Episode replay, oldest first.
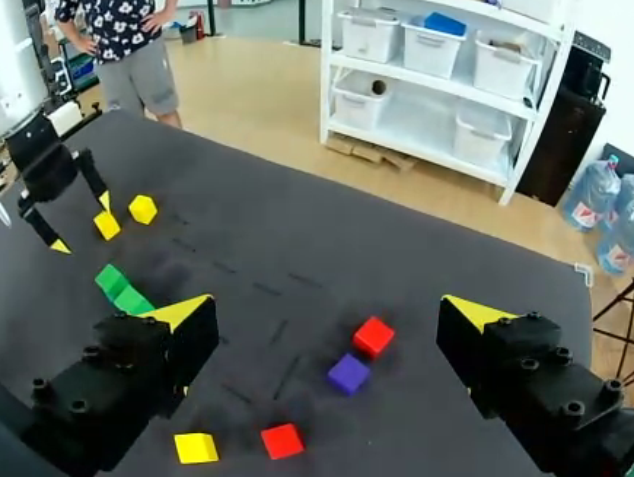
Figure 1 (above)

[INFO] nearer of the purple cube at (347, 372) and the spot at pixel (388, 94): The purple cube at (347, 372)
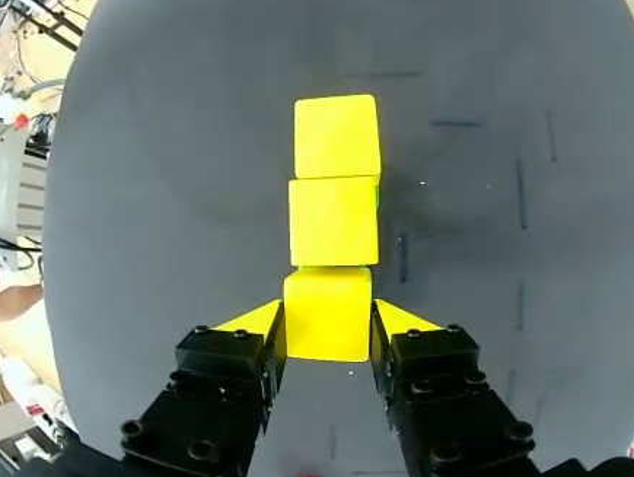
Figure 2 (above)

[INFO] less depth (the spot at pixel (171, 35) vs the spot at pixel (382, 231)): The spot at pixel (382, 231)
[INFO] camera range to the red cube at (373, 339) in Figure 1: 301 millimetres
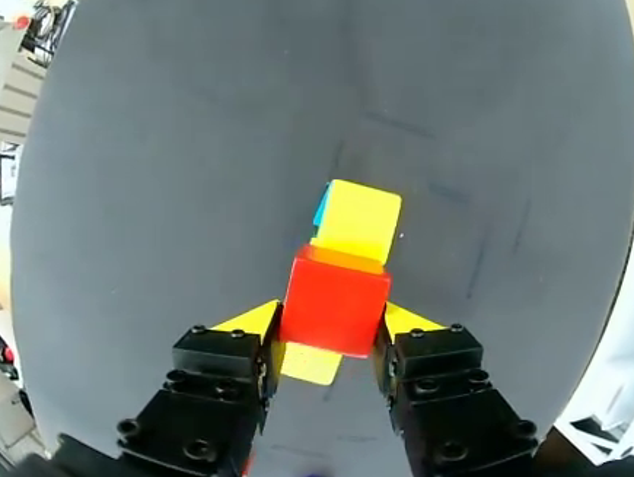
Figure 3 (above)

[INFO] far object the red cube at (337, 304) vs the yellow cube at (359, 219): The yellow cube
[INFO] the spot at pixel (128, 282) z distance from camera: 225 millimetres
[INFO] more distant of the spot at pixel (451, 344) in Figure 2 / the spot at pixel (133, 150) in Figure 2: The spot at pixel (133, 150) in Figure 2
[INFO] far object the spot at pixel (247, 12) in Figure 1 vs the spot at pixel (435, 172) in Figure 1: The spot at pixel (247, 12) in Figure 1
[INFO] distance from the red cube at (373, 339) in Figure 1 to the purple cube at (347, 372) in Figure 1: 45 millimetres
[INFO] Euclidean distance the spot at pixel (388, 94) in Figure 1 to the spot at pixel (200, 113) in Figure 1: 1343 millimetres
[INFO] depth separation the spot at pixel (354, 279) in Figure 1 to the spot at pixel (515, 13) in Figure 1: 385 millimetres
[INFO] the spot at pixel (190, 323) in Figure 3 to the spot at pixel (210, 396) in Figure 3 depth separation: 160 millimetres
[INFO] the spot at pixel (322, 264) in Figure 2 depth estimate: 103 millimetres
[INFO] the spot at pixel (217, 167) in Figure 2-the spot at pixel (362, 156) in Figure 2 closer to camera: The spot at pixel (362, 156) in Figure 2
